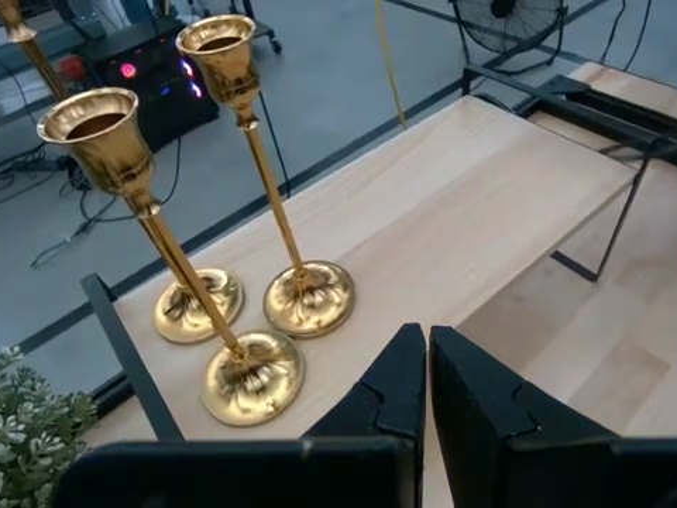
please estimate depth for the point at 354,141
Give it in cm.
~216.9 cm
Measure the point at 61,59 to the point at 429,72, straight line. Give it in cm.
~178.9 cm
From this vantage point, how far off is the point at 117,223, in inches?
~80.3 in
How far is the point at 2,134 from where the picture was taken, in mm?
~2661 mm
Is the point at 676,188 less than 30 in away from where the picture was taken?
Yes
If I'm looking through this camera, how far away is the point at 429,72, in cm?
~248.7 cm
